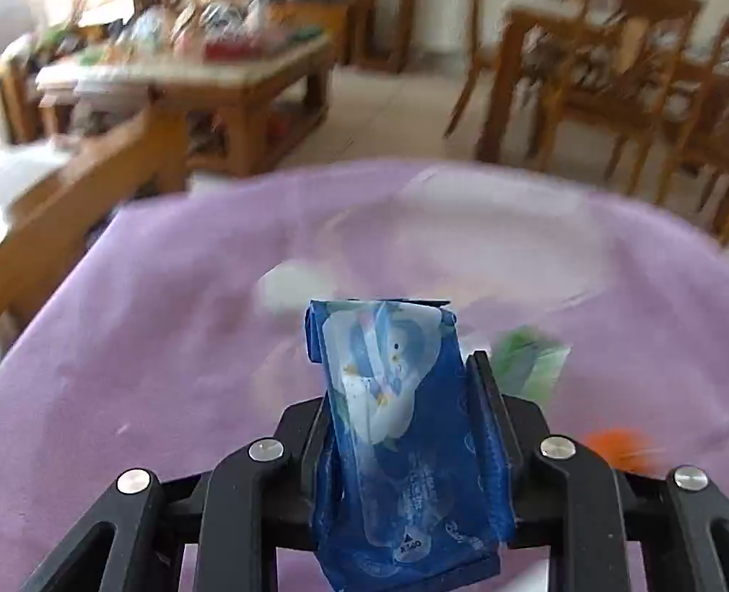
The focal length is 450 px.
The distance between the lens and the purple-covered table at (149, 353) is 22.9 cm.
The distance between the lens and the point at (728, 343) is 23.2 cm.
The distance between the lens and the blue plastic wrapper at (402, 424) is 9.7 cm.
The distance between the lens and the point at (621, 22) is 112.5 cm.
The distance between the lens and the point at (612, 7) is 122.6 cm.
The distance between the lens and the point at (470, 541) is 8.6 cm.
